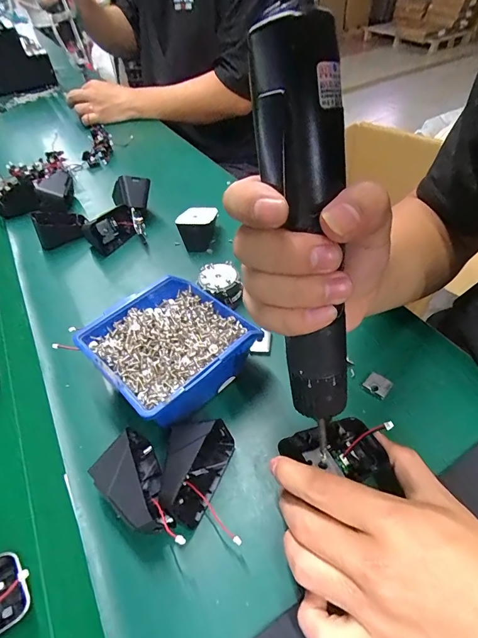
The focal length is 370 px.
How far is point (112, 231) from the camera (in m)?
0.471
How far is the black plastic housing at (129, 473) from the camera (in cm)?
25.7
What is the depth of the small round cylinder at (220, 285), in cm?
40.2
